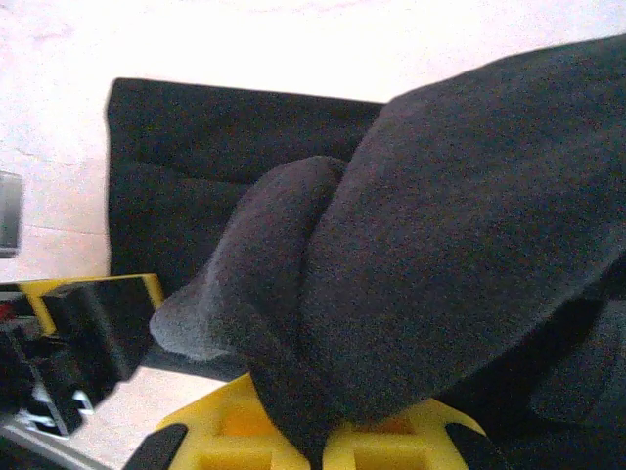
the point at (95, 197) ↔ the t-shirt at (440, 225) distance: 0.27 m
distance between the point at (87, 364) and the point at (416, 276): 0.19 m
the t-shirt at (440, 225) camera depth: 0.07 m
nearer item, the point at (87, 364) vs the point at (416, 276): the point at (416, 276)
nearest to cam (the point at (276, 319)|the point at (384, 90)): the point at (276, 319)
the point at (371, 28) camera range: 0.23 m
